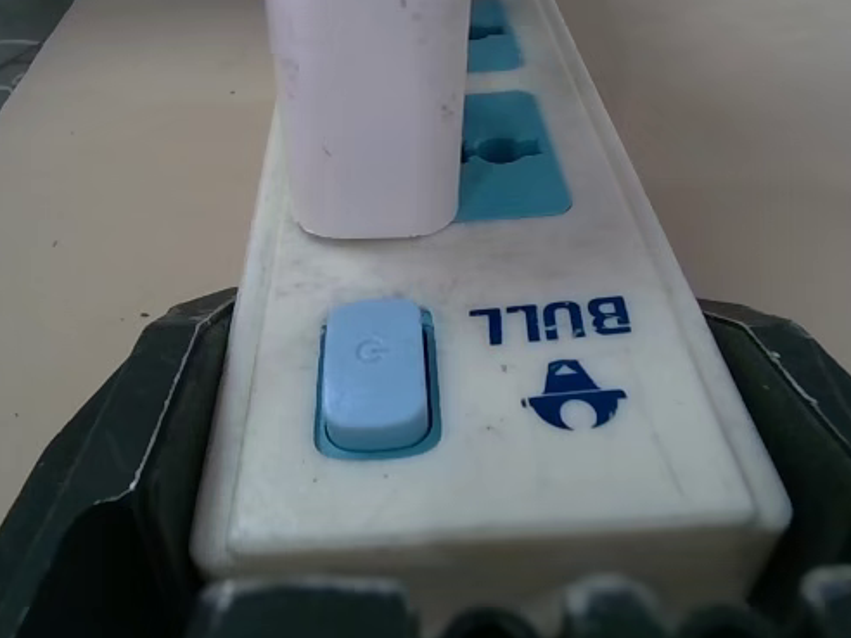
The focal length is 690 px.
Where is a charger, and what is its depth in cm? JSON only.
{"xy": [357, 38], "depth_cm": 7.8}
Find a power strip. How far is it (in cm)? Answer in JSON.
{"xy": [585, 401], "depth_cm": 7.1}
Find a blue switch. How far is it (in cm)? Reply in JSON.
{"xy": [374, 372], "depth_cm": 7.3}
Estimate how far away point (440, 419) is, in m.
0.07
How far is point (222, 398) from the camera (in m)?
0.08
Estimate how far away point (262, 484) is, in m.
0.07
